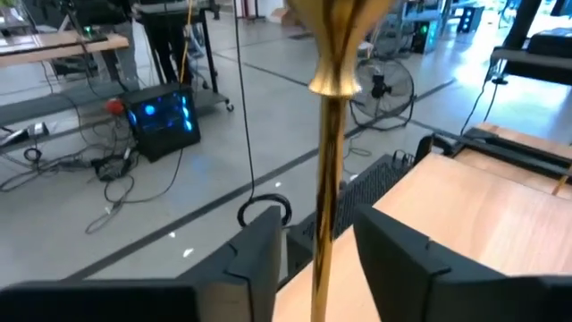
Seen from the camera, the spot at (102, 80) lies at a depth of 2.36 m.
The spot at (340, 128) and the spot at (110, 39) sit about 2.42 m from each other.
Seen from the camera, the spot at (471, 88) lies at a depth of 3.37 m.
Compared with the spot at (340, 128), the spot at (143, 21) is farther from the lens by 2.22 m.
Weighing the spot at (164, 127) against the spot at (214, 122) for camera distance, the nearer is the spot at (164, 127).
